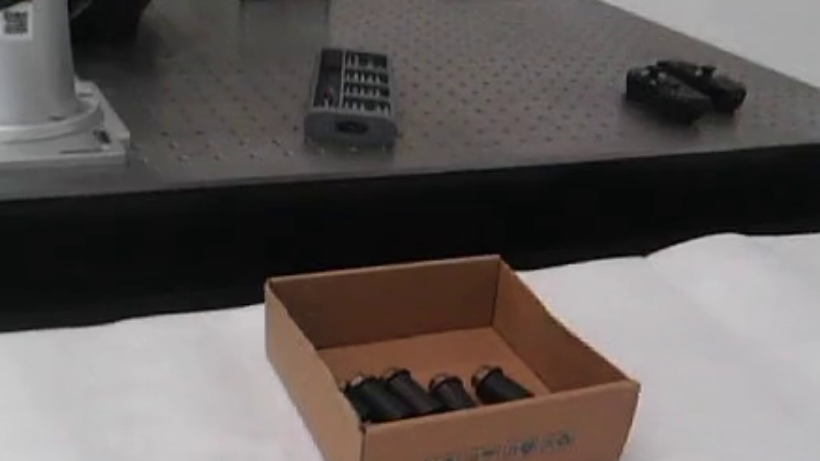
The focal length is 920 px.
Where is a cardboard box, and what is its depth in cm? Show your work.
Location: (501, 454)
Edge pixels: (293, 401), (590, 346)
Size in pixels = √((590 - 293)² + (401 - 346)²) = 302 px
Real size ≈ 16.1 cm
Distance = focal length × real size / size in pixels = 920 × 16.1 / 302 = 49.0 cm
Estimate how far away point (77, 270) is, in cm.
59.1
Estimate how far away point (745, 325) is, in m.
0.630
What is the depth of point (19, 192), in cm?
56.3
